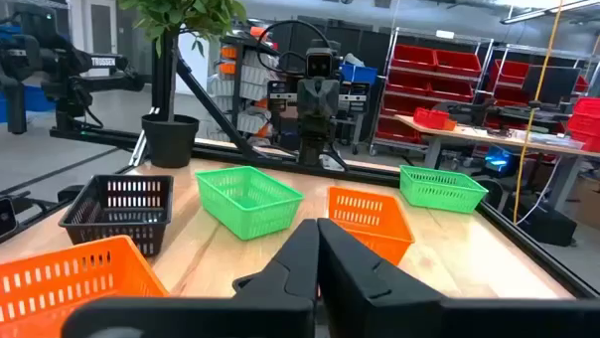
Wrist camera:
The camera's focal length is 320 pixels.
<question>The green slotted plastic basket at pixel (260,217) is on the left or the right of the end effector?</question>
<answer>left</answer>
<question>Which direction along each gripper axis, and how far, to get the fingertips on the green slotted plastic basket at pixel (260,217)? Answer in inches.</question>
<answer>left by 1.6, down by 5.8 and forward by 11.5</answer>
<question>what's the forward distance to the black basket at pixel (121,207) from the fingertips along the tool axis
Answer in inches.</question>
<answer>13.2</answer>
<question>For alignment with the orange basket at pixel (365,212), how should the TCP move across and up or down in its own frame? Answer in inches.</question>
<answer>right by 4.8 and down by 7.3</answer>
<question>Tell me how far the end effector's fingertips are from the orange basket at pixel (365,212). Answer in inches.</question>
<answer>17.3</answer>
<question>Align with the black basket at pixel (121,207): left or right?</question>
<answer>left</answer>
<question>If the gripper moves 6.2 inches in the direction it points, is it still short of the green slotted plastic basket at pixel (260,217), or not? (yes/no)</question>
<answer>Yes.</answer>
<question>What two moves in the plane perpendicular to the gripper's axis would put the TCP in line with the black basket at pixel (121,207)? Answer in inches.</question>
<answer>left by 9.9 and down by 6.1</answer>
